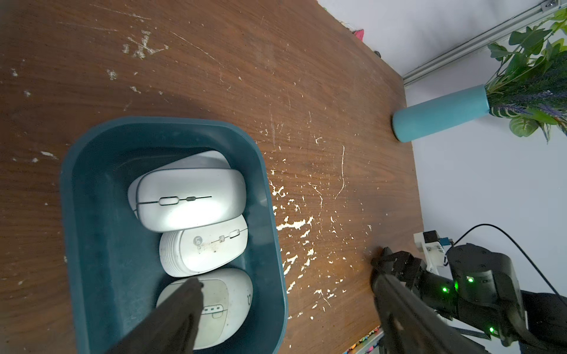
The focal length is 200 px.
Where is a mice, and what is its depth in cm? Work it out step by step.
Pixel: (184, 198)
Edges: (189, 168), (193, 227)
Size in the image = sqrt((193 - 189)**2 + (227 - 168)**2) = 59 px
True size ~ 5.6 cm
Distance = focal length * true size / size in the image = 200 * 5.6 / 59 = 19.0 cm
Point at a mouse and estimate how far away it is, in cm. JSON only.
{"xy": [195, 250], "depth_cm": 20.4}
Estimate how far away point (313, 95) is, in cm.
40.7
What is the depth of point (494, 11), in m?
0.549
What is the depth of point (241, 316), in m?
0.220
